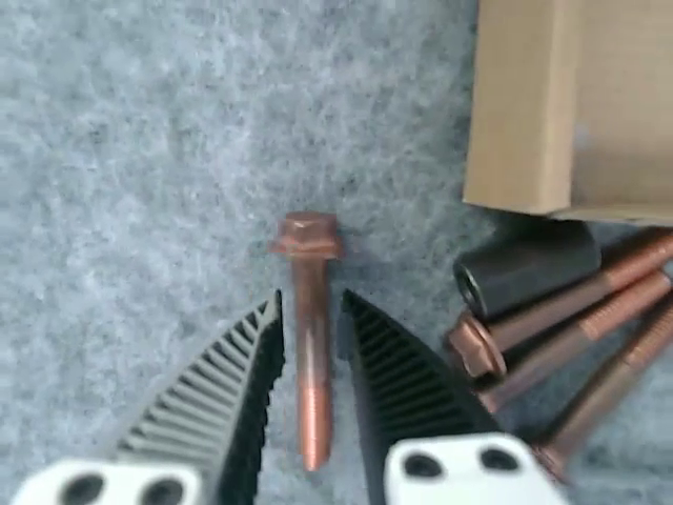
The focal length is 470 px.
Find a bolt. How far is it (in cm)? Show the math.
Pixel: (307, 363)
Edges: (307, 211), (307, 469)
Apparent size = 469 - 211 = 258 px
True size ≈ 7.5 cm
Depth = focal length * true size / apparent size = 470 * 7.5 / 258 = 13.7 cm
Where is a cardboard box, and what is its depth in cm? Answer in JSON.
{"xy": [525, 105], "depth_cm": 10.4}
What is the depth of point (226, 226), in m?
0.136
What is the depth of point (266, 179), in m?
0.135
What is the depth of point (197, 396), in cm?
9.2
